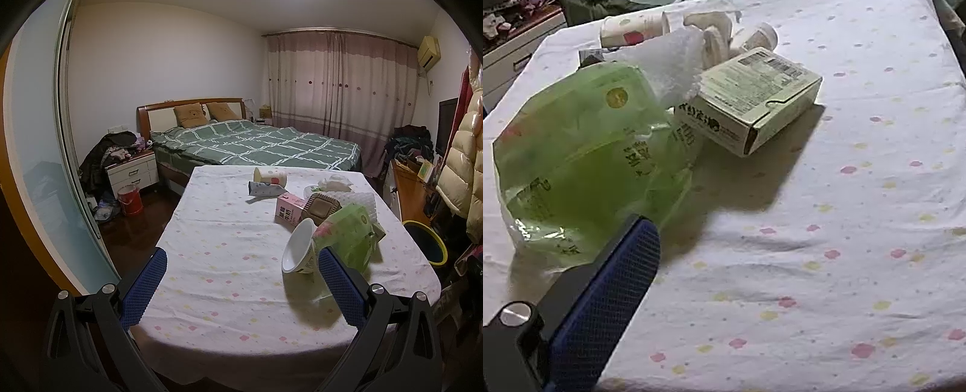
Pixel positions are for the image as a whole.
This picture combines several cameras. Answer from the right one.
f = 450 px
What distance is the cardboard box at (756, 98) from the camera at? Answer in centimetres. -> 34
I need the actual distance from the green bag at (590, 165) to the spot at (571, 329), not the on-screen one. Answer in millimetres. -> 224
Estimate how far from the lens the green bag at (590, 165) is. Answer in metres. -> 0.30
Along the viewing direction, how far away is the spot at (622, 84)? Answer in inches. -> 12
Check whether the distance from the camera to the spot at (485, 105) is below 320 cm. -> Yes.
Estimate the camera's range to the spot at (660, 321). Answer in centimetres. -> 28
